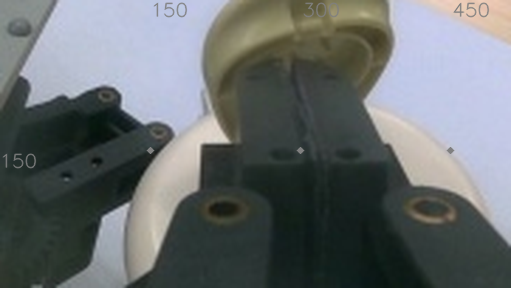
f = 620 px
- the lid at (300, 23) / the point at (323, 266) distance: 42 mm
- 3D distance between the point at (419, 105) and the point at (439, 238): 260 mm
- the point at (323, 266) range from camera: 81 mm
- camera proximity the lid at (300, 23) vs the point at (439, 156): the lid at (300, 23)
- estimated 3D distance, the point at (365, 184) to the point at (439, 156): 57 mm
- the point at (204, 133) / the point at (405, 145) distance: 44 mm
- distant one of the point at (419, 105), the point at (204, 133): the point at (419, 105)
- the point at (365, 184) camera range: 78 mm
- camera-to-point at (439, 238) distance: 67 mm
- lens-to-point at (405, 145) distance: 133 mm
